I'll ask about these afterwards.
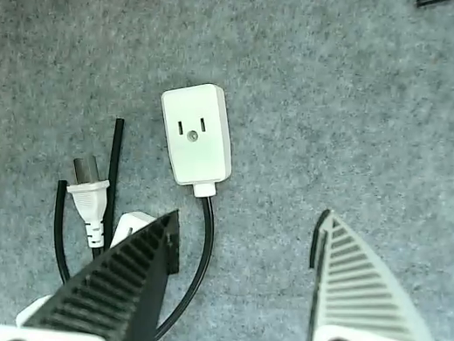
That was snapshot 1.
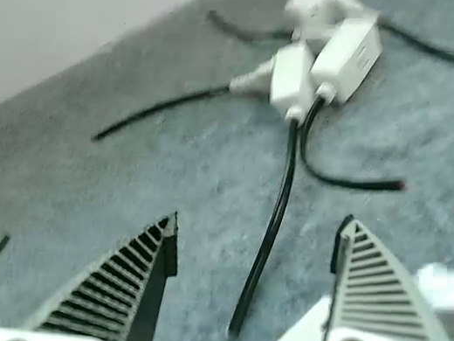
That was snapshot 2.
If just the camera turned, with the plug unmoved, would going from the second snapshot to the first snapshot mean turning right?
yes
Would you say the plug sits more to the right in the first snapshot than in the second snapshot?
no
